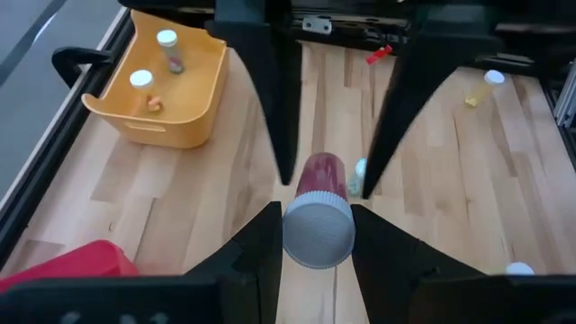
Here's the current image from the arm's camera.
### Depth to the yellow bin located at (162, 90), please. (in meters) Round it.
0.43 meters.

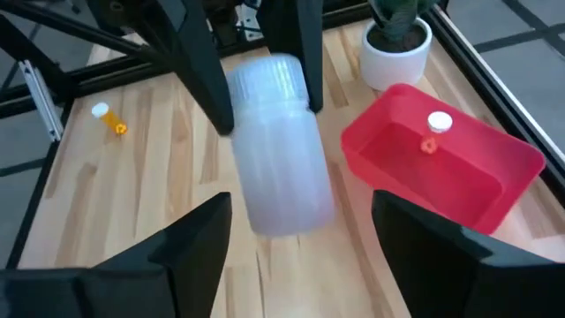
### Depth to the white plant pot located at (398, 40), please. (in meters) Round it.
0.42 meters.

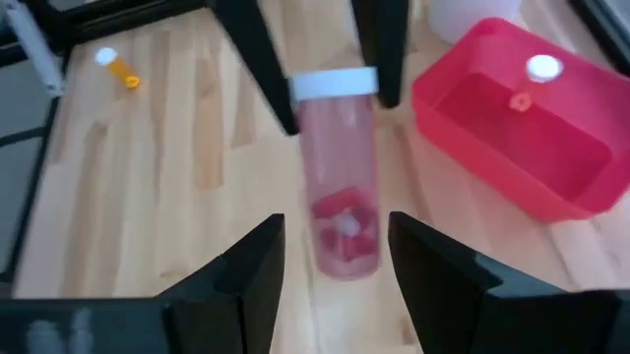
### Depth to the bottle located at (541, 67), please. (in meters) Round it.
0.29 meters.

